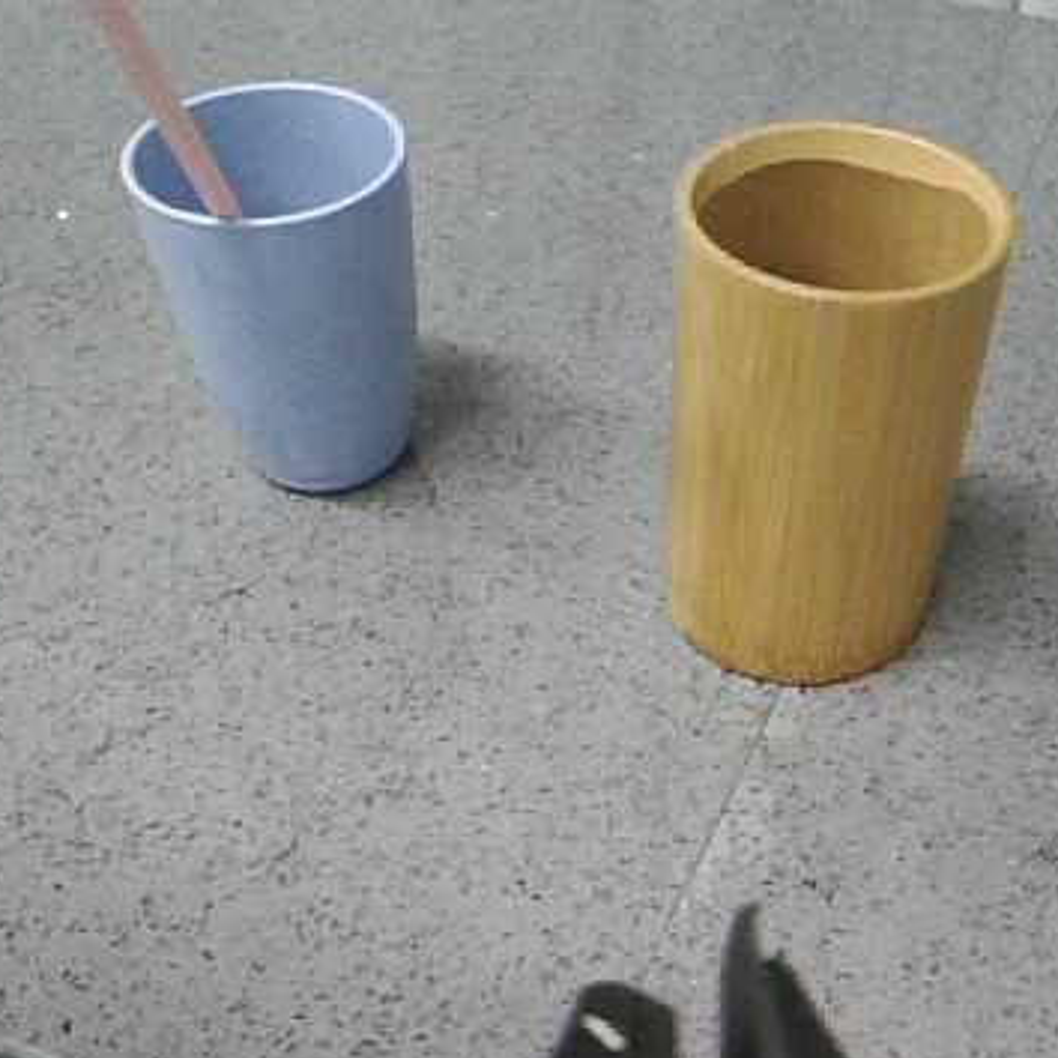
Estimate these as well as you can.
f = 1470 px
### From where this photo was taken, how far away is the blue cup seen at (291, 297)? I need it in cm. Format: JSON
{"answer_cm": 41}

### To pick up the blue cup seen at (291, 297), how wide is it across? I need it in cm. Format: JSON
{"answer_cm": 7}

